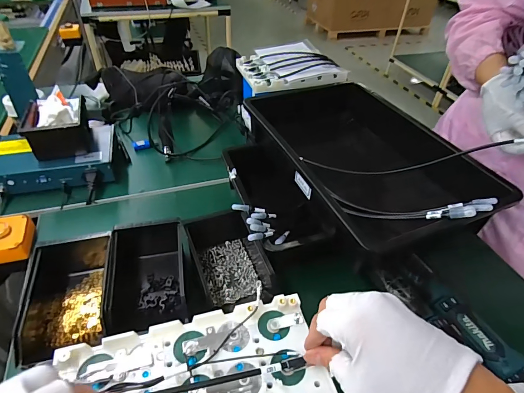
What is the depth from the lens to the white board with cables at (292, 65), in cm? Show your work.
Opposite edges: (243, 89), (348, 71)
Physical size across the view ≈ 27.1 cm
Size in the image = √((348 − 243)² + (89 − 71)²) = 107 px
Focal length ≈ 330 px
Depth = focal length × physical size ÷ size in the image = 330 × 27.1 ÷ 107 = 83.6 cm
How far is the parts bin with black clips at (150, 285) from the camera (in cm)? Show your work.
Opposite edges: (146, 224), (146, 330)
Physical size across the view ≈ 16.1 cm
Size in the image = 330 − 224 = 106 px
Depth = focal length × physical size ÷ size in the image = 330 × 16.1 ÷ 106 = 50.1 cm
